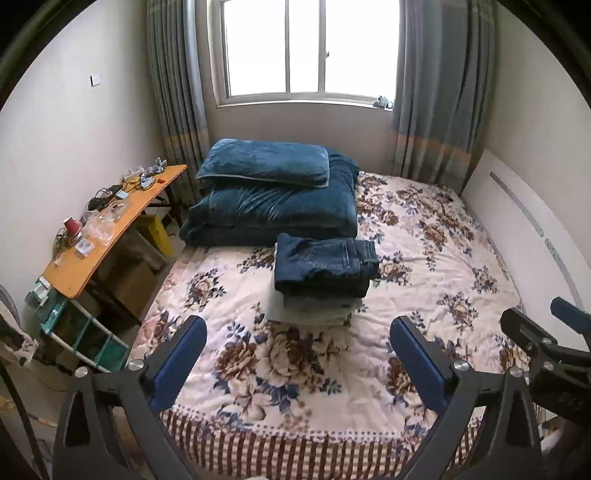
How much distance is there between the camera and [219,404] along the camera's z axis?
0.510 metres

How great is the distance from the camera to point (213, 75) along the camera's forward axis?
129.9 centimetres

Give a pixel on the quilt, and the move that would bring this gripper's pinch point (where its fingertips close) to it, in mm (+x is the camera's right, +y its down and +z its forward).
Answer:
(273,210), offset (-108, -177, 820)

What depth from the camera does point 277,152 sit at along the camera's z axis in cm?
108.2

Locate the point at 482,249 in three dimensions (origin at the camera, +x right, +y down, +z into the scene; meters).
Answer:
(1.059, 0.035, 0.963)

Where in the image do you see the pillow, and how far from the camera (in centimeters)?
[264,162], 102.8 centimeters

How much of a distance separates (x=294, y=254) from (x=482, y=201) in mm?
1497

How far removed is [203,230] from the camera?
1.013 metres

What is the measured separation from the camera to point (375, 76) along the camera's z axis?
1295 mm

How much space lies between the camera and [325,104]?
4.579 feet

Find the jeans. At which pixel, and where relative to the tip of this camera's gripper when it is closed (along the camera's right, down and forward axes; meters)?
(325, 264), offset (0.074, 0.022, 0.471)

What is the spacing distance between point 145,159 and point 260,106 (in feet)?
3.394

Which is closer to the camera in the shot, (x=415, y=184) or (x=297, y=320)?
(x=297, y=320)

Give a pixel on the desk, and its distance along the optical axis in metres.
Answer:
[110,236], 0.768 metres

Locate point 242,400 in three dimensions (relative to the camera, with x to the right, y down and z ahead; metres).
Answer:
(-0.167, 0.463, 0.527)

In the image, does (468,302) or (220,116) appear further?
(220,116)

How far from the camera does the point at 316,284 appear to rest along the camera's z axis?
1.904ft

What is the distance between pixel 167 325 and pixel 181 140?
60.39 inches

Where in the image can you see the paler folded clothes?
(314,312)

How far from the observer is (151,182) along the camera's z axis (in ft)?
3.701

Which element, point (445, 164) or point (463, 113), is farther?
point (445, 164)

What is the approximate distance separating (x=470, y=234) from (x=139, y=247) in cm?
209.9
